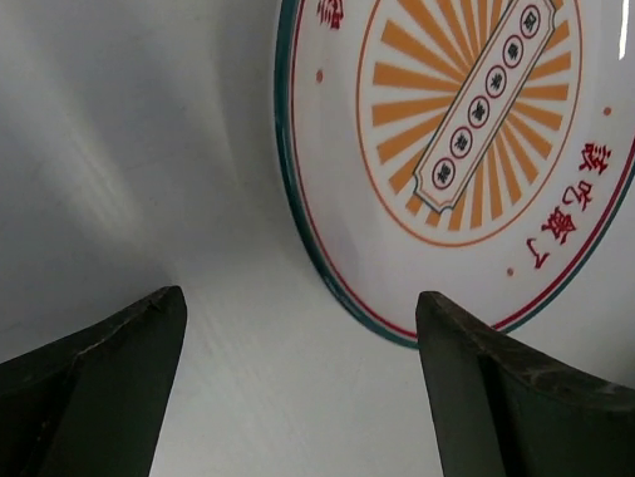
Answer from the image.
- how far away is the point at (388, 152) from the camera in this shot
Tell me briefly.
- That's 179 millimeters.
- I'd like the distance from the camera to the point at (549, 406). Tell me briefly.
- Roughly 65 millimeters from the viewpoint.
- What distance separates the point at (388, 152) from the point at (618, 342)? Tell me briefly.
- Just about 255 millimeters.
